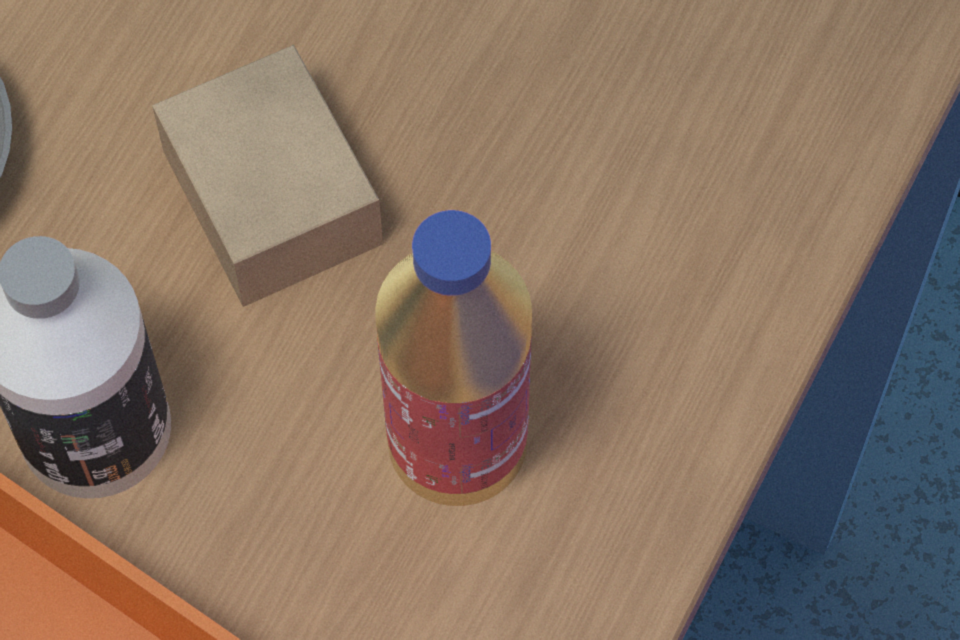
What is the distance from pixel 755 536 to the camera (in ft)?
6.427

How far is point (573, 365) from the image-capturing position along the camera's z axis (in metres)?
1.144

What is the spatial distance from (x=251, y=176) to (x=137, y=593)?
0.206 m

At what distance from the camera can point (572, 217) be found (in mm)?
1176

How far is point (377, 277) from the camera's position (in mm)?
1163

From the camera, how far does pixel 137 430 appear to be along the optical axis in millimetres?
1079

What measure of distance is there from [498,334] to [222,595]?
0.660 ft

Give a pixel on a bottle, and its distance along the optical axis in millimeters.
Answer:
(455, 363), 985 millimeters

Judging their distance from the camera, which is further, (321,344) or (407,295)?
(321,344)

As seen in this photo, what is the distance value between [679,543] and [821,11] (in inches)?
11.24

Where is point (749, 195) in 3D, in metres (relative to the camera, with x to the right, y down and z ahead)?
(0.127, -0.059, 1.181)

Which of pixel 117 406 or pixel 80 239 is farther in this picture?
pixel 80 239

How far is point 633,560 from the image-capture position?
1.105 meters

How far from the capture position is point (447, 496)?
3.627 ft

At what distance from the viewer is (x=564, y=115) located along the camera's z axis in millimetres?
1199

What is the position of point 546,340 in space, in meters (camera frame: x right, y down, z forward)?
(0.030, 0.009, 1.150)

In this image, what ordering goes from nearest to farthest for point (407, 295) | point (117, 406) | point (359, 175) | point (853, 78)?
point (407, 295) → point (117, 406) → point (359, 175) → point (853, 78)

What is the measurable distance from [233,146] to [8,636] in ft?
0.790
